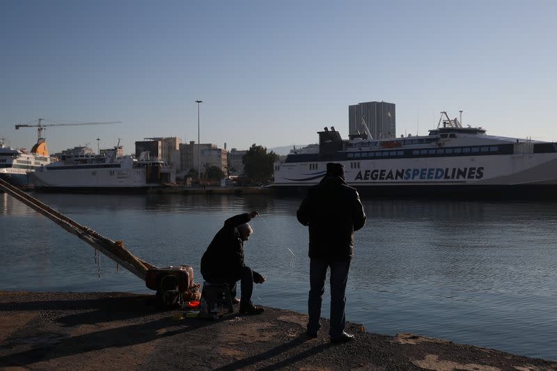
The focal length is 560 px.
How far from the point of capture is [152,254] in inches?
744

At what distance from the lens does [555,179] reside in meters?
54.5

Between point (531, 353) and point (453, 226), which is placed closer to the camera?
point (531, 353)

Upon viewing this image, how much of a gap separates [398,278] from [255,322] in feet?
23.8

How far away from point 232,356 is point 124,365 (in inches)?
39.7

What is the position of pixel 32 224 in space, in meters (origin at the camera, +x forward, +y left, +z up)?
(31.94, 14.10, -2.23)

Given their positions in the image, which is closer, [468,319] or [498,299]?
[468,319]

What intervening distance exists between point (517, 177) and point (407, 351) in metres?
56.2

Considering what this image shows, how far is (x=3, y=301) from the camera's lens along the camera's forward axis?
8.02 metres

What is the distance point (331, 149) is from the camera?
71750 millimetres

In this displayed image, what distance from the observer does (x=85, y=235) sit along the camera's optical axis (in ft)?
30.5

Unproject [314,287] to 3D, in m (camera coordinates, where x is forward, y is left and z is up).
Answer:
(6.14, -0.39, -1.12)

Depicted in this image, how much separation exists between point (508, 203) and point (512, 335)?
46152 mm

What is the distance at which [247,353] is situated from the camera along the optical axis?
17.9 ft

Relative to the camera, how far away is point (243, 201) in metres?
62.8

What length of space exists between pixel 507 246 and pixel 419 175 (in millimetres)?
44974

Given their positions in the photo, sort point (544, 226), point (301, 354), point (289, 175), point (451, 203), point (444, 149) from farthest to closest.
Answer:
point (289, 175)
point (444, 149)
point (451, 203)
point (544, 226)
point (301, 354)

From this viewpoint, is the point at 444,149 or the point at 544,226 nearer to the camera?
the point at 544,226

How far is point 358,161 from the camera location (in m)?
69.1

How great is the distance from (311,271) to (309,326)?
1.97 ft

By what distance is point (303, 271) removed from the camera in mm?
14344

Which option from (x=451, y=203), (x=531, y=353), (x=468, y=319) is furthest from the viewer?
(x=451, y=203)

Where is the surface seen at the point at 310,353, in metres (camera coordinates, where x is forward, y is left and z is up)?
(5.50, -0.32, -1.66)
